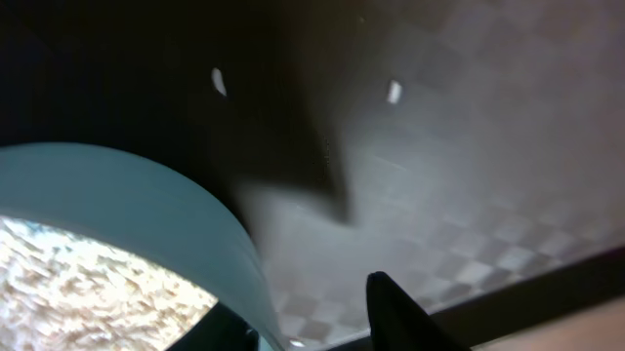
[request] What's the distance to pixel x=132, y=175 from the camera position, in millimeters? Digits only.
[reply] 77
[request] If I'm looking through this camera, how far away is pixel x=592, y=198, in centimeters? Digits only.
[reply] 11.8
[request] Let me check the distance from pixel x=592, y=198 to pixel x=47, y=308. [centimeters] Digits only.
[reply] 19.3
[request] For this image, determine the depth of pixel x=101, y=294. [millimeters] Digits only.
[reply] 101
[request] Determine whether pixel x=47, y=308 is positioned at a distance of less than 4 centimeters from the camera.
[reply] no
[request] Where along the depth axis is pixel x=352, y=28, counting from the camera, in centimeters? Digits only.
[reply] 8.0
